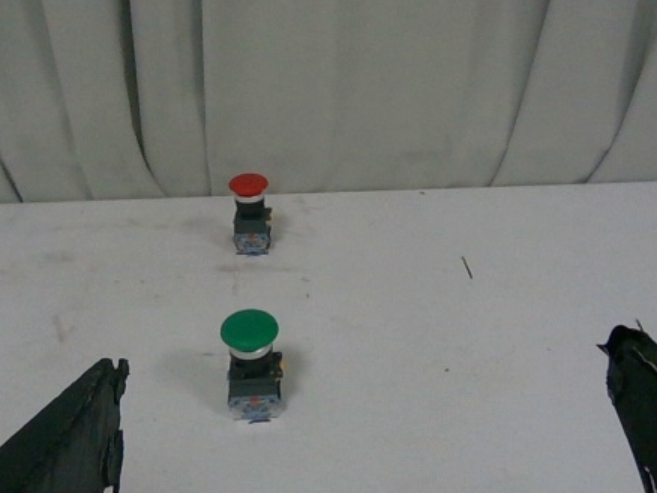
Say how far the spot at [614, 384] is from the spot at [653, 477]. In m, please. 0.016m
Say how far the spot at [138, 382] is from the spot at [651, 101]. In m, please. 0.588m
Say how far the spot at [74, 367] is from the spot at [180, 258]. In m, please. 0.165m
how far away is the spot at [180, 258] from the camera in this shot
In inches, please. 23.5in
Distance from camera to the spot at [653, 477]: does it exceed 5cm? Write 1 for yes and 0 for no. 1
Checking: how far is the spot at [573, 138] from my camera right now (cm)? 67.9cm
